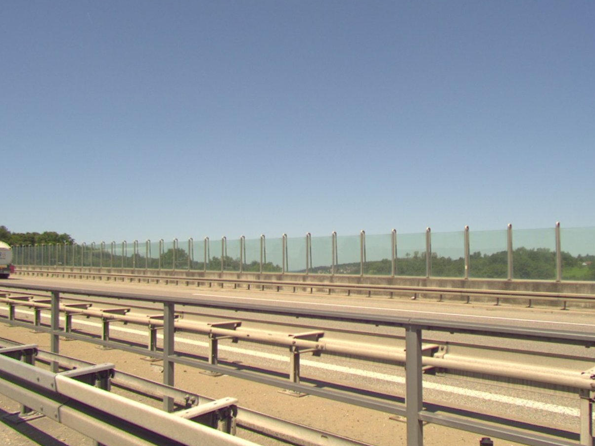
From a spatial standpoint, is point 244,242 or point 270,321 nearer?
point 270,321

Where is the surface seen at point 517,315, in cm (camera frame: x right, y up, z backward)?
(825, -338, -1845)

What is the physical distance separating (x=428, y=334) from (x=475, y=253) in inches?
525

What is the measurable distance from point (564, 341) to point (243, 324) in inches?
298

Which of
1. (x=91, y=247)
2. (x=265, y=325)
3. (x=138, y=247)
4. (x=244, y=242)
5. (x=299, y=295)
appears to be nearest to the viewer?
(x=265, y=325)

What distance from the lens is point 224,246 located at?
3530 centimetres

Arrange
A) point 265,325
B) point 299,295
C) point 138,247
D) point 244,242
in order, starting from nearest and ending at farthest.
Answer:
point 265,325 → point 299,295 → point 244,242 → point 138,247

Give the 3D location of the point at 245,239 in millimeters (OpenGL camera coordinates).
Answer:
(-3641, -1092, -34151)

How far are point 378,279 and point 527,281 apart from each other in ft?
24.7

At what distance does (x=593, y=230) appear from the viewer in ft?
66.3

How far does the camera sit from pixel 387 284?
26.1 meters

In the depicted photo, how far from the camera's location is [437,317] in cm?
1657

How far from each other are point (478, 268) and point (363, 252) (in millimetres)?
6365

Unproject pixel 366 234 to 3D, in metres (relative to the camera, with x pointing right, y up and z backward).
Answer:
(3.83, -0.63, -27.59)

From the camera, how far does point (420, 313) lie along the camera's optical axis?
18069 millimetres

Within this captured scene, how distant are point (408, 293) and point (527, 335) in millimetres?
12255

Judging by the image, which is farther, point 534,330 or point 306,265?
point 306,265

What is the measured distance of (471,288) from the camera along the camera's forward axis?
914 inches

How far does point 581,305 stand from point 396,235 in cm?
917

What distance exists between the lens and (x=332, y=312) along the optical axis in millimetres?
17424

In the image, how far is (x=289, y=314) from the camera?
16.3 metres

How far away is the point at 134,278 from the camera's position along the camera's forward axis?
133ft

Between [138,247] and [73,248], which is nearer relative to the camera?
[138,247]
